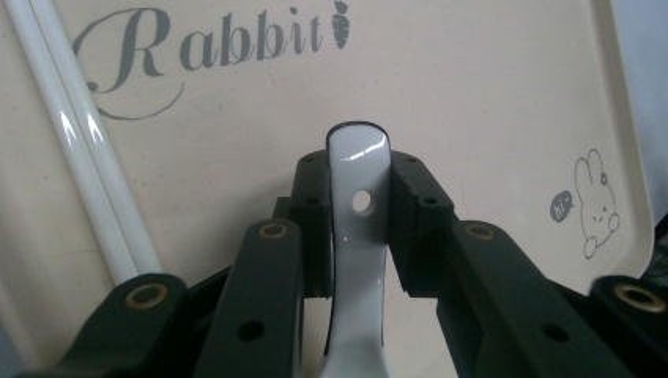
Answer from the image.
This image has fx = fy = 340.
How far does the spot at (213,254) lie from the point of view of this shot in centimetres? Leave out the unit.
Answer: 10.6
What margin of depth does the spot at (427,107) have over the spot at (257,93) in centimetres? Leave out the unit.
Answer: 4.5
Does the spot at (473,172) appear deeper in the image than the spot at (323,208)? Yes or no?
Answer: yes
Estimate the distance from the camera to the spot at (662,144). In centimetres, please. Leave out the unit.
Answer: 34.3
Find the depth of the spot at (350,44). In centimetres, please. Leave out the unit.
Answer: 13.9
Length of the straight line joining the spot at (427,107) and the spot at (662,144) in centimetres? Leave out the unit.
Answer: 34.1
